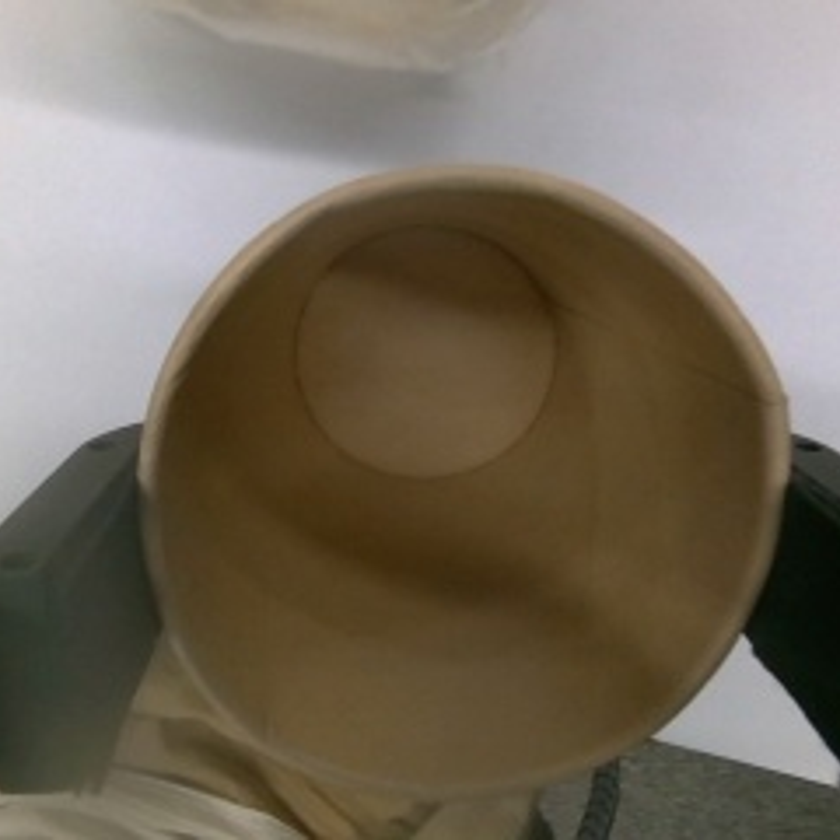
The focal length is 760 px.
gripper opening for the tan paper cup: 6.2 cm
the tan paper cup camera distance: 15.6 cm
